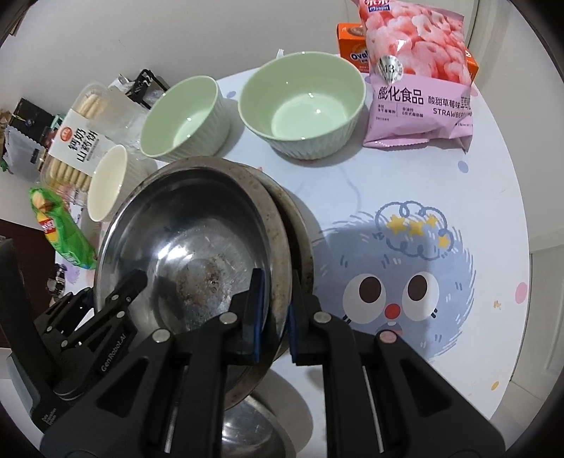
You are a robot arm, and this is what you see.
**Question:** Depth reading at point (454, 285)?
**Answer:** 5.5 in.

**Question:** is point (319, 124) behind point (160, 62) depth-wise
Yes or no?
**Answer:** No.

**Question:** Straight-line distance, point (171, 88) to point (284, 134)?
**Answer:** 6.4 in.

**Question:** What is the Euclidean distance between point (160, 62) and point (239, 337)?
**Answer:** 42.1 in.

**Question:** What is the distance between point (454, 285) and point (319, 124), measured point to point?
**Answer:** 8.3 in.

**Question:** What depth does the camera see point (284, 134) at?
**Answer:** 8.7 in.

**Question:** Estimate depth: point (239, 337).
**Answer:** 2.8 in.

